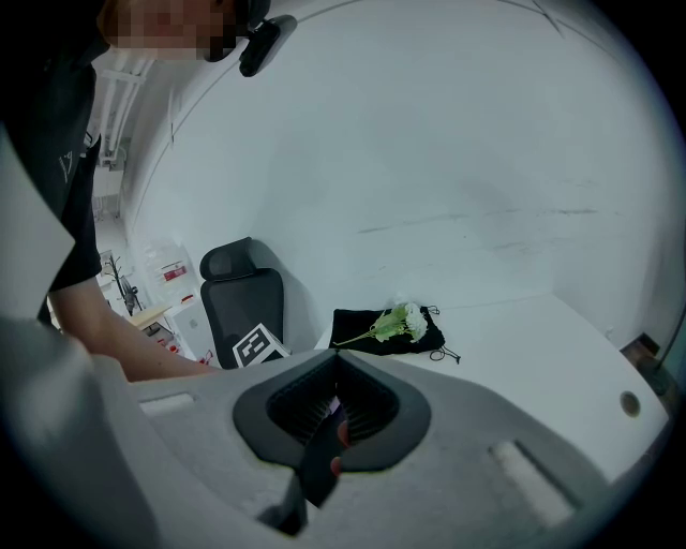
depth check: the surface at (348,237) vs the surface at (207,187), which is farther
It would be the surface at (207,187).
Tell me if the surface at (360,248) is beyond 300 millimeters from the camera.
Yes
If I'm looking through this camera, how far away is the surface at (207,329)?
The camera is 1014 millimeters from the surface at (207,329).
Hey, which is nearer the camera, the surface at (446,307) or the surface at (202,323)?
Going with the surface at (446,307).
Depth to the surface at (394,132), please.
Roughly 379 millimeters.
